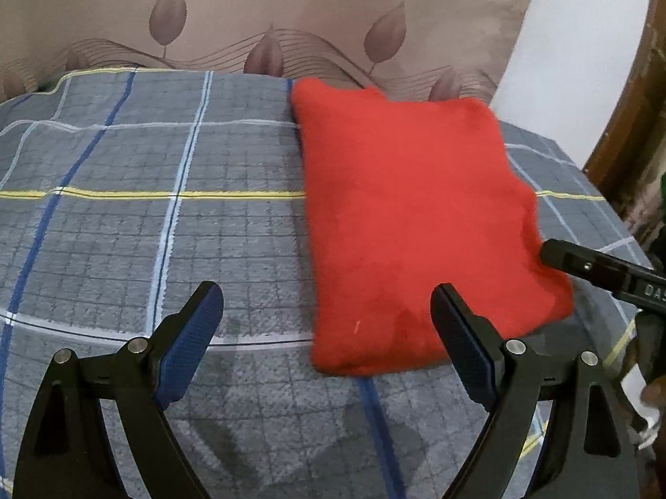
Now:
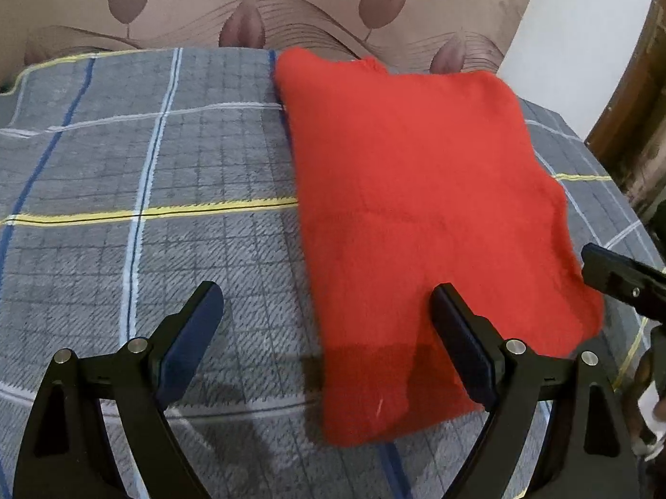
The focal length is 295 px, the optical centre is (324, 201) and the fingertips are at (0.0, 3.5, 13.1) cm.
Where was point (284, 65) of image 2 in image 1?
[299, 91]
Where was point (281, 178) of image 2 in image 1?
[293, 178]
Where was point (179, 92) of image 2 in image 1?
[210, 108]
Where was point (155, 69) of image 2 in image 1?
[189, 87]
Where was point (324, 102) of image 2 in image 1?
[329, 118]
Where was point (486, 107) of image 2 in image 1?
[468, 127]
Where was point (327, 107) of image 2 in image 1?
[332, 122]
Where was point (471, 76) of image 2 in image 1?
[458, 102]
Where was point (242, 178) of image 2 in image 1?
[261, 175]
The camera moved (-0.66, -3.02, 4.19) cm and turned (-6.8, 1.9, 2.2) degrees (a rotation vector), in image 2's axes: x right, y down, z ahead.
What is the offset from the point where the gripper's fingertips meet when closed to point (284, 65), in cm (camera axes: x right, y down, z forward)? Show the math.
Same point in image 1: (299, 91)
Lens distortion: too large to triangulate
Depth by eye ≈ 21.6 cm
Right of the camera ≈ -3.3 cm
Down from the camera ≈ -10.9 cm
From the fingertips = (right, down, depth) - fingertips = (-3.3, -10.9, 21.6) - (0.0, 3.5, 13.1) = (-3.3, -14.4, 8.5) cm
Would the fingertips close on that exact spot? no
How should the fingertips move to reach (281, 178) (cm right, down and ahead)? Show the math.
Same point in image 1: (293, 178)
Lens distortion: small
Corrected for the turn = (293, 178) rotated by (6.8, -1.9, -2.2) degrees = (281, 144)
Disparity in y = 144 - 178 = -34 px
Pixels from centre = 144 - 201 = -57 px
Depth = (focal length * move down - pixels from centre * move ahead) / disparity = (295 * (-3.02) - (-57) * 4.19) / (-34) = (-890.9 - (-238.83)) / (-34) = -652.07 / (-34) = 19.2 cm
Right of the camera = (x - centre x) * depth / focal length = (281 - 324) * 19.2 / 295 = -2.8 cm
Down from the camera = (y - centre y) * depth / focal length = (178 - 201) * 19.2 / 295 = -1.5 cm
From the fingertips = (right, down, depth) - fingertips = (-2.8, -1.5, 19.2) - (0.0, 3.5, 13.1) = (-2.8, -5.0, 6.1) cm
Would the fingertips close on that exact spot? no
